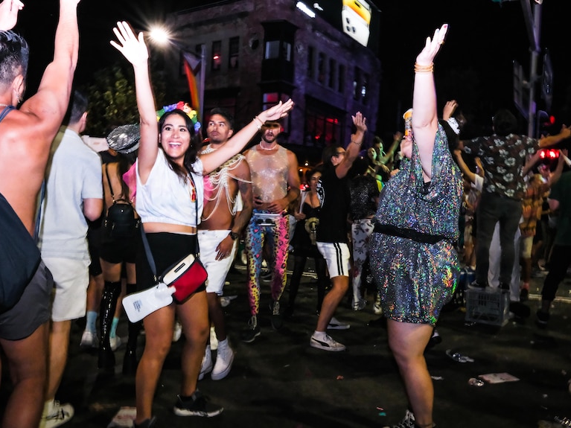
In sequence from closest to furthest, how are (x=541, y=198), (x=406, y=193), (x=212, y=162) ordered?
(x=406, y=193) → (x=212, y=162) → (x=541, y=198)

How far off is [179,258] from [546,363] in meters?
3.92

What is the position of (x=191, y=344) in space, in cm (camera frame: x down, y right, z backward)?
(87, -63, -338)

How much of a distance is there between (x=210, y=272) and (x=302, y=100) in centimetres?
2909

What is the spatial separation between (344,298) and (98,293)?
4.11 metres

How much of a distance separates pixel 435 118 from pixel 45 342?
7.50 ft

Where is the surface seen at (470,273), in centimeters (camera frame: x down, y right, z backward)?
(88, 273, -749)

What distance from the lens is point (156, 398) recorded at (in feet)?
13.0

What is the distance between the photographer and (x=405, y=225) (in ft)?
10.0

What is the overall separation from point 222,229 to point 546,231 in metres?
11.3

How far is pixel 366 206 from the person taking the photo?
707cm

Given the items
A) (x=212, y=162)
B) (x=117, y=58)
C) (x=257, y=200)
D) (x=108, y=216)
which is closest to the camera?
(x=212, y=162)

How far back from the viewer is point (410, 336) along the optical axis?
9.91 ft

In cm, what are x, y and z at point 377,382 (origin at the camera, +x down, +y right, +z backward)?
(147, 80, -441)

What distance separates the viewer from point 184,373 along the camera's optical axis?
3.50 m

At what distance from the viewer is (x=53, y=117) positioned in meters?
2.34

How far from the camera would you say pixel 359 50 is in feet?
130

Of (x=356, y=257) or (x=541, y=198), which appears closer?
(x=356, y=257)

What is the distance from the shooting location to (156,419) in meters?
3.42

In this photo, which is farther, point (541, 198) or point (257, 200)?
point (541, 198)

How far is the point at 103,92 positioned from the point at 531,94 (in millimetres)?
20381

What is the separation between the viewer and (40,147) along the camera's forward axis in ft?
7.50

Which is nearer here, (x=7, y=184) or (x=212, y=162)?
(x=7, y=184)
